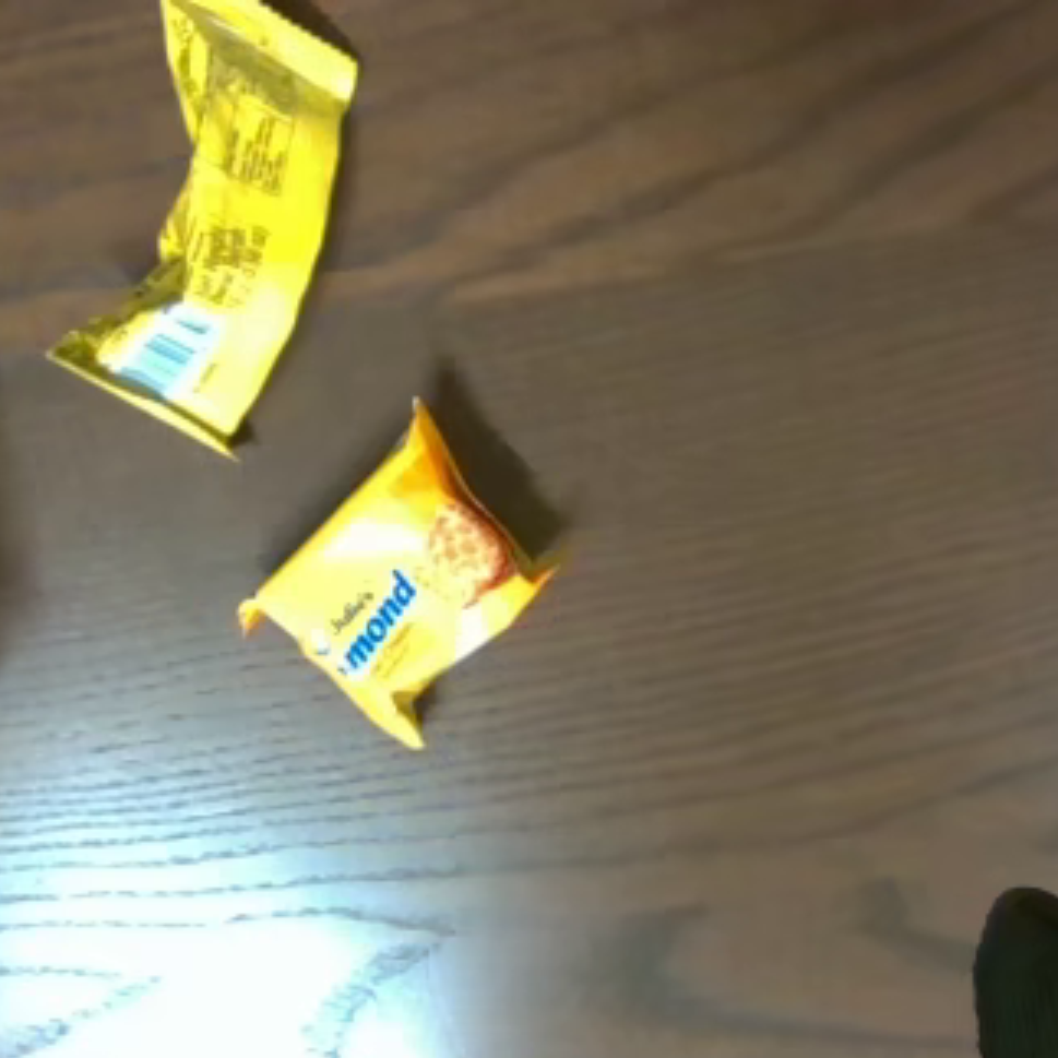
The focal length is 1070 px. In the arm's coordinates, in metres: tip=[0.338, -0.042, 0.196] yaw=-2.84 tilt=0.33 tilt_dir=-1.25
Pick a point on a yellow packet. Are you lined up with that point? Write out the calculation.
Yellow packet: pixel (407, 584)
Going straight down, the gripper lands at: (454, 650)
Gap right in the image: about -0.011 m
Gap up in the image: about 0.017 m
Image right, in the arm's axes = (cos(yaw), sin(yaw)) = (cos(-2.84), sin(-2.84)) = (-0.955, -0.297)
Image up, in the arm's axes = (-sin(yaw), cos(yaw)) = (0.297, -0.955)
Move = gap right * image right + gap up * image up = -0.011 * (-0.955, -0.297) + 0.017 * (0.297, -0.955) = (0.016, -0.013) m
New position = tip + move = (0.338, -0.042) + (0.016, -0.013) = (0.354, -0.055) m
Distance to move = sqrt(0.016^2 + (-0.013)^2) = 0.021 m
Lined up (within 0.02 m)? 0.021 >= 0.02, so no
